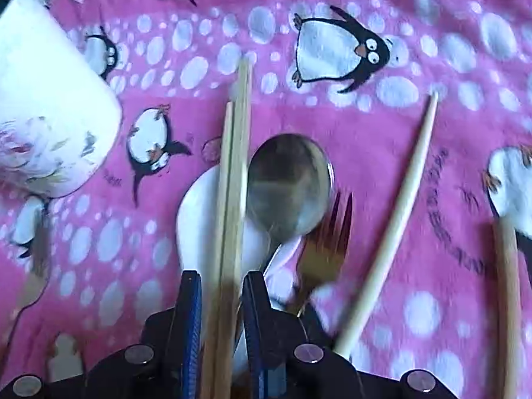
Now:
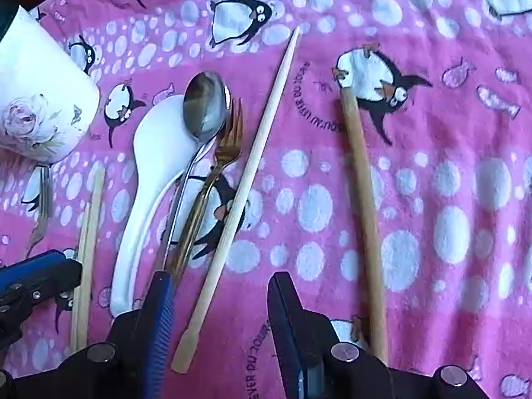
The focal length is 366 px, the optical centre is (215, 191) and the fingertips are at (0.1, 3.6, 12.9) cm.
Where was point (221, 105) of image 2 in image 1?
[326, 202]
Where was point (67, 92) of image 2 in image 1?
[78, 112]
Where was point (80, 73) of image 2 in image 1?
[96, 81]
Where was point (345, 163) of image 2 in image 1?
[488, 327]
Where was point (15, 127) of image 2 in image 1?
[2, 158]
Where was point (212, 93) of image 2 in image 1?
[315, 185]
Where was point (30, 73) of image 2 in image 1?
[27, 85]
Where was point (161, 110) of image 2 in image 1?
[219, 175]
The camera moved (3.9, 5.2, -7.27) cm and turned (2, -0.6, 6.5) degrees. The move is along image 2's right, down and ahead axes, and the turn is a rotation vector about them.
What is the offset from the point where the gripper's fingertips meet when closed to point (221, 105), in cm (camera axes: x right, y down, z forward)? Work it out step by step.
In image 1: (326, 202)
Lens distortion: small
Corrected for the turn = (326, 202) rotated by (-2, 0.6, -6.5) degrees = (332, 202)
Disparity in x = 332 - 221 = 111 px
Pixels from centre = 332 - 215 = 117 px
Depth = (focal length · move right - pixels from centre · move ahead) / disparity = (366 · 3.9 - 117 · (-7.27)) / 111 = (1427.4 - (-850.59)) / 111 = 2277.99 / 111 = 20.5 cm
Right of the camera = (x - centre x) · depth / focal length = (221 - 215) · 20.5 / 366 = 0.3 cm
Down from the camera = (y - centre y) · depth / focal length = (105 - 191) · 20.5 / 366 = -4.8 cm
Offset = (right, down, depth) - fingertips = (0.3, -4.8, 20.5) - (0.1, 3.6, 12.9) = (0.2, -8.4, 7.6) cm
Between the fingers? no
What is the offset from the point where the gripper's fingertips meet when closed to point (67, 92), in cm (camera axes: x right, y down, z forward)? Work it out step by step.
In image 1: (78, 112)
Lens distortion: too large to triangulate
Depth ≈ 27.7 cm
Right of the camera ≈ -12.2 cm
Down from the camera ≈ -8.2 cm
Offset = (right, down, depth) - fingertips = (-12.2, -8.2, 27.7) - (0.1, 3.6, 12.9) = (-12.3, -11.8, 14.8) cm
Between the fingers? no
